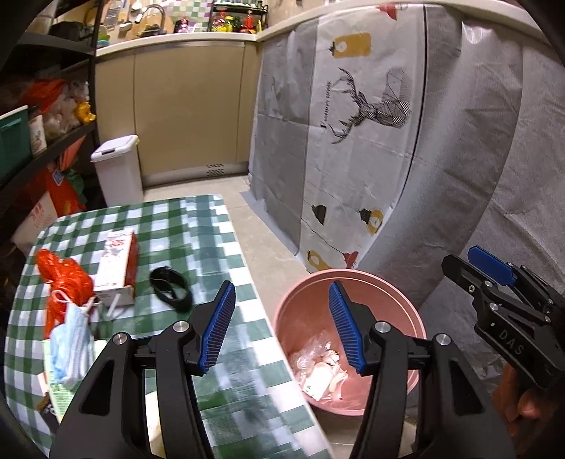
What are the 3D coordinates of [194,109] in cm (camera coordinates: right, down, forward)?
(-44.0, -59.7, 89.7)

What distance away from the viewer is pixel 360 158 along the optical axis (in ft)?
1.404

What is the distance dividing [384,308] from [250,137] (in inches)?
42.39

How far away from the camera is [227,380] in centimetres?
17.9

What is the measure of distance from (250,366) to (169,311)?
12.1cm

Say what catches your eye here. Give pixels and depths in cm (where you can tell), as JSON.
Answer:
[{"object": "green checked tablecloth", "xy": [165, 226], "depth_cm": 35.8}, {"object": "black band", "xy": [169, 288]}, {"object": "white lidded bin", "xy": [118, 169], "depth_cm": 67.9}, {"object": "beige cabinets", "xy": [186, 105], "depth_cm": 86.6}, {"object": "dark shelf rack", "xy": [58, 147]}, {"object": "pink bin", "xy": [405, 300], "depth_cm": 32.3}]

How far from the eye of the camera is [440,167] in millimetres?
241

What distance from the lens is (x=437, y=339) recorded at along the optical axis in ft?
0.199

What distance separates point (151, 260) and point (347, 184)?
431 millimetres

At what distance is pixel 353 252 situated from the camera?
0.524 meters

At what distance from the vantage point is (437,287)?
0.309m

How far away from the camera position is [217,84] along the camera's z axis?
863mm

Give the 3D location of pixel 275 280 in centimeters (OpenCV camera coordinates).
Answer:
(-2.4, 16.5, 70.1)

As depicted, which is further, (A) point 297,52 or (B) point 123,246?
(A) point 297,52

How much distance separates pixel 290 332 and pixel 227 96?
41.93 inches

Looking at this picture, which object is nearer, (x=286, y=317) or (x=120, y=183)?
(x=286, y=317)

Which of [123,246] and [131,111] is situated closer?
[123,246]

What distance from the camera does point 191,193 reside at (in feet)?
3.476
